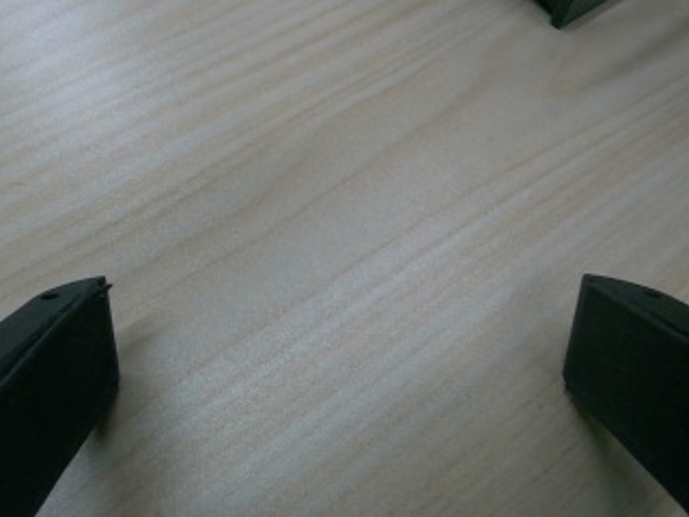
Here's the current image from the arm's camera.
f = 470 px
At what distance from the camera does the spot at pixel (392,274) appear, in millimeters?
111 millimeters.
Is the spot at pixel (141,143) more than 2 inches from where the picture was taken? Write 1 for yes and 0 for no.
1
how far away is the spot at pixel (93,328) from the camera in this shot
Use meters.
0.074 meters.
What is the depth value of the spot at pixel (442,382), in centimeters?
10.1 centimeters.
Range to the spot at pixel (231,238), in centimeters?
11.2 centimeters.
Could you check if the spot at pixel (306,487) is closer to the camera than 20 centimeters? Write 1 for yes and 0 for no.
1
